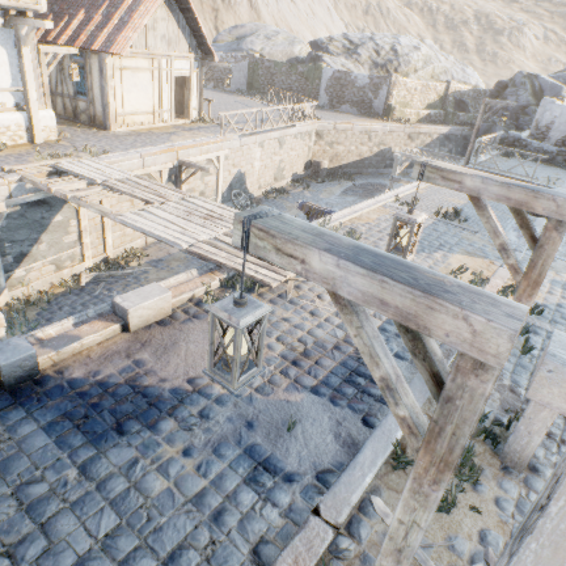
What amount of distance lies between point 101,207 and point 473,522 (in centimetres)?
903

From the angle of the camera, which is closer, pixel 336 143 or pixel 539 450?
pixel 539 450

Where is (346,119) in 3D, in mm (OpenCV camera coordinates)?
(4493, -11591, 29189)

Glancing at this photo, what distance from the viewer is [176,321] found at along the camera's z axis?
6420mm

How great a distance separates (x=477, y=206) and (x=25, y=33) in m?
14.5

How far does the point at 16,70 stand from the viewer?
43.4 ft

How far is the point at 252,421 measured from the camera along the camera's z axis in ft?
16.2

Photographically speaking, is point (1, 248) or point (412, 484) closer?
point (412, 484)

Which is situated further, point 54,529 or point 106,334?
point 106,334

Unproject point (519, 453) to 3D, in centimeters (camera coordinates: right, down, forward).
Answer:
(260, 187, 469)

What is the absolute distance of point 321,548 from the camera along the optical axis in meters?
3.75

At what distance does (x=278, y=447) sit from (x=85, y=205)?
7.67m

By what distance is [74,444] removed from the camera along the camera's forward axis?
4.40 meters

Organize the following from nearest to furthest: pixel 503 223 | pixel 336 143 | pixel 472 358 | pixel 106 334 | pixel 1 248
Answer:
pixel 472 358 < pixel 106 334 < pixel 1 248 < pixel 503 223 < pixel 336 143

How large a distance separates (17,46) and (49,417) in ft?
43.5

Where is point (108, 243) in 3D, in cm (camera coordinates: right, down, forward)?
(-587, -137, 1405)

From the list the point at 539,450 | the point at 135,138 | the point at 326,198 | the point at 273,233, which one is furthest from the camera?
the point at 326,198

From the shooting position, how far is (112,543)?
3.64 meters

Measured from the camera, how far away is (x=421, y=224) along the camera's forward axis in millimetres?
4575

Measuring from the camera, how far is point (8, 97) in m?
13.3

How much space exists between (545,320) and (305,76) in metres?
31.5

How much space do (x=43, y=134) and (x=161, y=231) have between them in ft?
30.7

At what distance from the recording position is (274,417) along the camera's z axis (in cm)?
503
